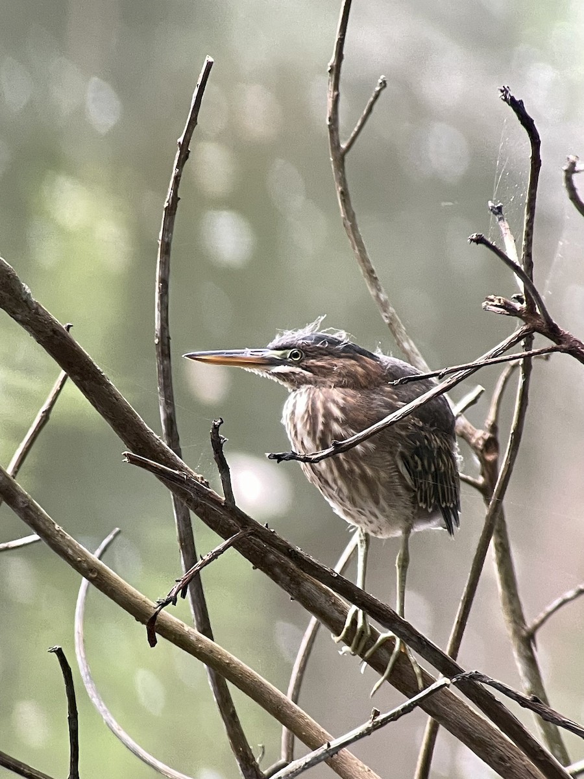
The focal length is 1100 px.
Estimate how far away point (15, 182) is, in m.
0.837
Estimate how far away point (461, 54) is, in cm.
89.5
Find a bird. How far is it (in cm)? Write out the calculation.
Location: (377, 463)
Opposite edges: (308, 326), (420, 688)
Size in the image = sqrt((420 - 308)**2 + (688 - 326)**2) = 379 px
Physical size ~ 22.0 cm
Distance from the camera = focal length * physical size / size in the image = 1100 * 22.0 / 379 = 63.9 cm
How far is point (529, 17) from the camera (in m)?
0.880
